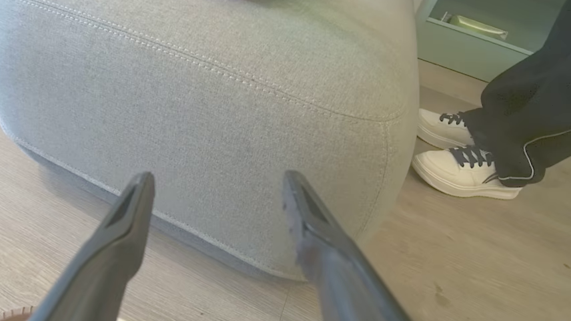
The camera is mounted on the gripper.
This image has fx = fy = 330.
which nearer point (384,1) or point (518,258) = Point (384,1)
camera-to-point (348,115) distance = 31.2 centimeters
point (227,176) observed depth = 34.1 centimeters
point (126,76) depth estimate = 31.4 centimeters
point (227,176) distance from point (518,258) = 71.5 centimeters
